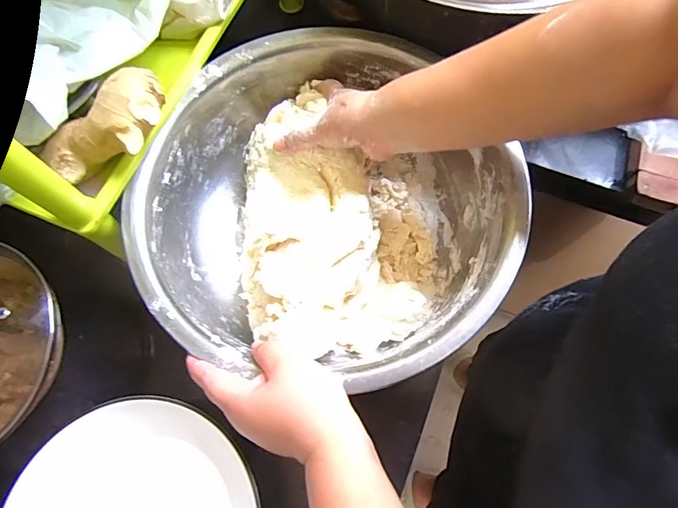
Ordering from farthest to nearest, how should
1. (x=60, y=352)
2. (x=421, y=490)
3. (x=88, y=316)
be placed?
(x=421, y=490)
(x=88, y=316)
(x=60, y=352)

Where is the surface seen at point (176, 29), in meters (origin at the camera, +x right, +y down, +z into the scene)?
(-0.166, -0.230, 0.439)

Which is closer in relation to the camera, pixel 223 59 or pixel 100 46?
pixel 100 46

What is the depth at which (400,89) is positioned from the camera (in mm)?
337

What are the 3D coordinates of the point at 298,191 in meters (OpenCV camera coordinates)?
(-0.041, -0.063, 0.436)

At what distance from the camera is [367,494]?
25.4 cm

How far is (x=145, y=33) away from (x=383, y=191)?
0.886 ft

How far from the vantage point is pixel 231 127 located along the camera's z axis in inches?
18.42

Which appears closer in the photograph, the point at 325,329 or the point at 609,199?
the point at 325,329

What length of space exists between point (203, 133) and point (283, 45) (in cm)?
12.0

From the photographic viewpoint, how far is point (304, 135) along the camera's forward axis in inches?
15.57

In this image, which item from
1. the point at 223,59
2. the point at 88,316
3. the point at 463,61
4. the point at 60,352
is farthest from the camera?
the point at 88,316

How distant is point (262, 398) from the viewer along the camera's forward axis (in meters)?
0.288

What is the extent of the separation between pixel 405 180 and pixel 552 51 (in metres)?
0.225

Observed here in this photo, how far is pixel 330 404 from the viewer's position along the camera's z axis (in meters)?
0.291

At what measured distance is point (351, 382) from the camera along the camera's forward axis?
316 millimetres

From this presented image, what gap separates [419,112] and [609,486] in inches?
10.37

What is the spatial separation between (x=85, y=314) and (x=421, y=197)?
0.388 m

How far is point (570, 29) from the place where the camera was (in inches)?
10.32

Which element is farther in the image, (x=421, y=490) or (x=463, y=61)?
(x=421, y=490)

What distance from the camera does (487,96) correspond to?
301 mm

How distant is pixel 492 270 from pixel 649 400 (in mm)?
184

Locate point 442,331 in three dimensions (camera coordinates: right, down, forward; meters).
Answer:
(0.080, 0.060, 0.331)
